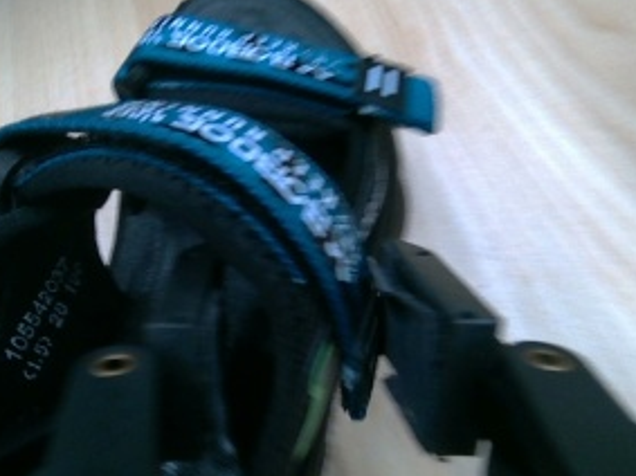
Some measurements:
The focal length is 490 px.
So how far away from us is pixel (x=147, y=277) in this picture in cm? Round it.

11 centimetres

Which is at a greater distance from the camera, pixel (x=149, y=373) or pixel (x=488, y=266)?

pixel (x=488, y=266)

Could you estimate how much farther pixel (x=567, y=178) is from the camera than the sandal at (x=237, y=200) in cm? Round it.

9 centimetres

What distance is pixel (x=466, y=275) from the camera at in cm? Round it.

15 centimetres

What's the z-distance of pixel (x=313, y=230) from the camera in cm? Round it.

7 centimetres

Tell me the distance from the viewpoint to pixel (x=470, y=72). Give it in cm. Round it.

18 centimetres

